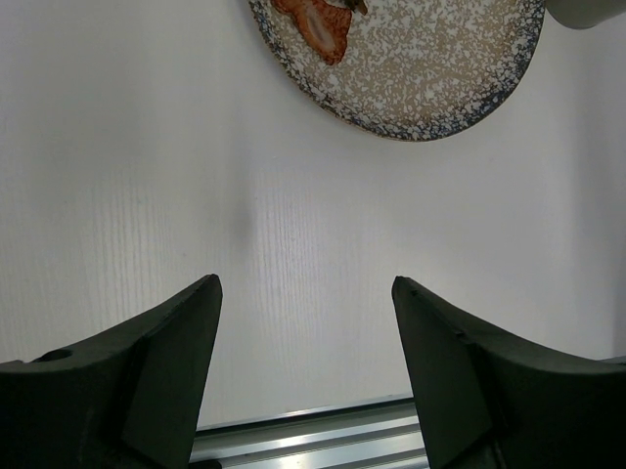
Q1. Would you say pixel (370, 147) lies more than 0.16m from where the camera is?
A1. Yes.

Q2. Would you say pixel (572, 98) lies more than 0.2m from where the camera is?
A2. Yes.

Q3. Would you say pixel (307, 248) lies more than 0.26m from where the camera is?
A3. Yes.

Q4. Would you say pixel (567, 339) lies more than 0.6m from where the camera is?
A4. No.

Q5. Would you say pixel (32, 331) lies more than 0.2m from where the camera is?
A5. Yes.

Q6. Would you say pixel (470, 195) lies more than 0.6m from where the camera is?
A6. No.

